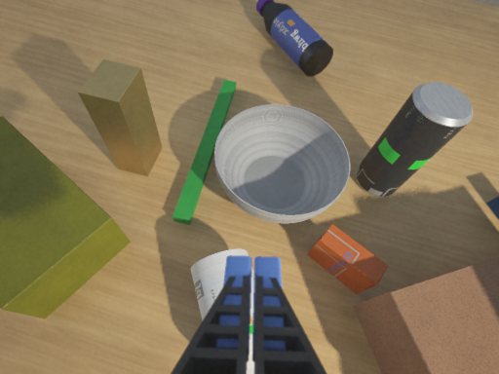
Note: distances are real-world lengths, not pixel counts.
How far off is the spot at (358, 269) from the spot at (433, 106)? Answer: roughly 154 millimeters
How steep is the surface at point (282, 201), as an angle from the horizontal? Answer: roughly 0 deg
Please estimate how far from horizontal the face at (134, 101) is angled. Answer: roughly 90 deg
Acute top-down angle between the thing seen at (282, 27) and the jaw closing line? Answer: roughly 59 deg
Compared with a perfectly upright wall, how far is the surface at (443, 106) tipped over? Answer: roughly 90 deg
